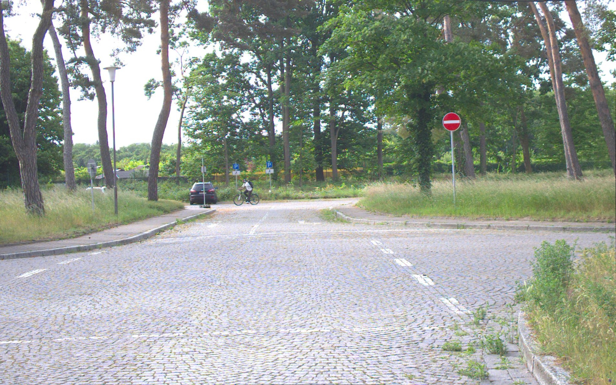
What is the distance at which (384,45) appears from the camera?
3974 cm

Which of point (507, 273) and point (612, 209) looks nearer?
point (507, 273)

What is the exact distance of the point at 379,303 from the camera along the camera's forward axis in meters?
12.9

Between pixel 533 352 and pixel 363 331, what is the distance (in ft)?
6.96

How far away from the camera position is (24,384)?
27.2ft

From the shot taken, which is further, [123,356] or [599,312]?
[123,356]

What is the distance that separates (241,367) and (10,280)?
9.36 meters

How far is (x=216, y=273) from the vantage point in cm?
1726

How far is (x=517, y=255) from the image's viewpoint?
19086mm

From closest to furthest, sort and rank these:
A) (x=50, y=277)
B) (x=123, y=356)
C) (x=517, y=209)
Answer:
(x=123, y=356) → (x=50, y=277) → (x=517, y=209)

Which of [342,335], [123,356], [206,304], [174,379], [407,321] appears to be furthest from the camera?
[206,304]

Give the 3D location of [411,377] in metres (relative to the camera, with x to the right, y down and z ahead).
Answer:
(0.80, 1.43, 8.35)

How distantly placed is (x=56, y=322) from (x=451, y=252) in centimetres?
1031

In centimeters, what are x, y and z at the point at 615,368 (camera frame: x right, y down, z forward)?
(196, 114, 698)

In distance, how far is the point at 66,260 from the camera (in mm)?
21631

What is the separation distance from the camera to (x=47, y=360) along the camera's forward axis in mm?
9455

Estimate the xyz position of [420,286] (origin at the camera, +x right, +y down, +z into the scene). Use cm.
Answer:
(152, 130, 1467)

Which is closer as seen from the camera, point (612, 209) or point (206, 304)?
point (206, 304)

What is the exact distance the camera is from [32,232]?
29048 millimetres

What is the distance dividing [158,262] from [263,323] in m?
8.65

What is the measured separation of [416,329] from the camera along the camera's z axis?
10.6 metres

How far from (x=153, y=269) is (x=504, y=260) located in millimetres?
5880

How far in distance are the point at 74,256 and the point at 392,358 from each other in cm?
1480
